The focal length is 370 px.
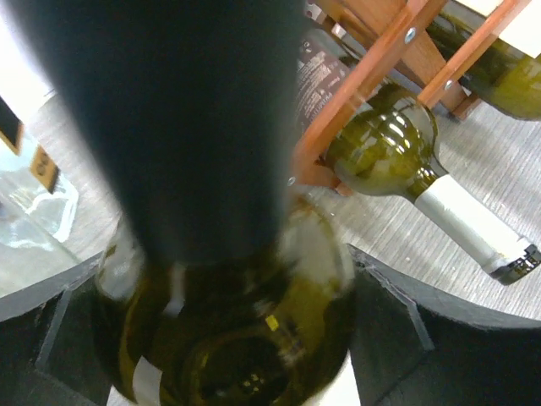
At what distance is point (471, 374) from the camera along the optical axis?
2.52 inches

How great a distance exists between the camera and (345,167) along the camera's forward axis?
0.250m

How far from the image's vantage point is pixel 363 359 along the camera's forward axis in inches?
4.65

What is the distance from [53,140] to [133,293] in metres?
0.340

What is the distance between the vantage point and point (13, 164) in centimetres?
24.2

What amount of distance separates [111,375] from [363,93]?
0.644 feet

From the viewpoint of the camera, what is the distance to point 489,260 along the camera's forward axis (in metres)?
0.215

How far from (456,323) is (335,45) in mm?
243

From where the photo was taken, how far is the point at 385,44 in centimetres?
19.7

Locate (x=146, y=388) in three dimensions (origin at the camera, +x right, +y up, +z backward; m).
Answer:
(-0.035, -0.053, -0.101)

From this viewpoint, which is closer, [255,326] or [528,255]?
[255,326]

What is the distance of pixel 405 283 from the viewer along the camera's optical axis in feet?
0.333

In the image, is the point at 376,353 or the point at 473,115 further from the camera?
the point at 473,115

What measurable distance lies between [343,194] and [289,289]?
23.1 cm

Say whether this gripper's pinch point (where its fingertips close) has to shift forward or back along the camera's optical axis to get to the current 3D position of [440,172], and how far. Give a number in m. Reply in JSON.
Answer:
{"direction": "forward", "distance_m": 0.088}

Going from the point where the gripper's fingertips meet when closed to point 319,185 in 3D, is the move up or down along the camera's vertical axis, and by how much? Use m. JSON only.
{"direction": "up", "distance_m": 0.033}

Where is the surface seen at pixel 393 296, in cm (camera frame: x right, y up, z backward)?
(3.1, -2.4, -9.4)

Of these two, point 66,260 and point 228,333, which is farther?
point 66,260

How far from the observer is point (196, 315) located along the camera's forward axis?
101 mm

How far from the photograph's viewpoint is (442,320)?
73 millimetres

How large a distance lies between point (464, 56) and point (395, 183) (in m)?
0.112

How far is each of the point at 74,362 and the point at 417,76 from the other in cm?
26.3

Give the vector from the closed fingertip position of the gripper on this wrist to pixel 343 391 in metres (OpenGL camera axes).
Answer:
(0.065, -0.111, -0.107)

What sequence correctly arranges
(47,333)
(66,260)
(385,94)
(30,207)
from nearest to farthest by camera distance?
(47,333)
(66,260)
(385,94)
(30,207)

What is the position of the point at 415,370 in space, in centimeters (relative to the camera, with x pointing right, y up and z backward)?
(3.2, -3.7, -8.3)

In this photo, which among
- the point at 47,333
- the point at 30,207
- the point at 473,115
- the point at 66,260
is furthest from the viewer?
the point at 473,115

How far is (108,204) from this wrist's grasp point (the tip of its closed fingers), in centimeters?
22.8
